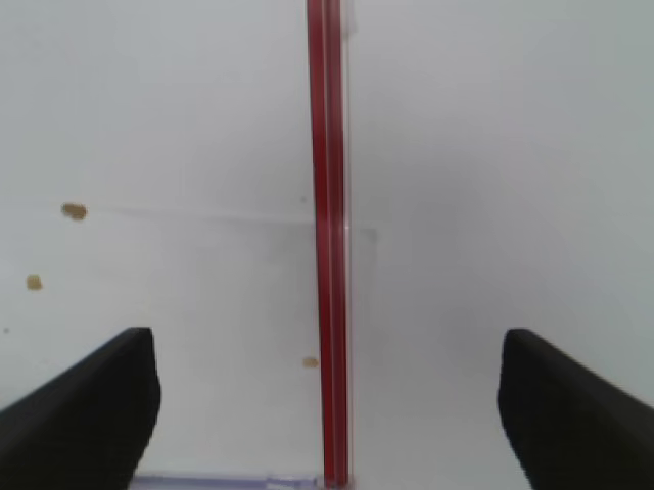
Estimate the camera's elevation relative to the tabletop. 16.7 cm
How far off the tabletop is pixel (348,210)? 0.0 cm
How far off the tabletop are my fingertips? 6.5 cm
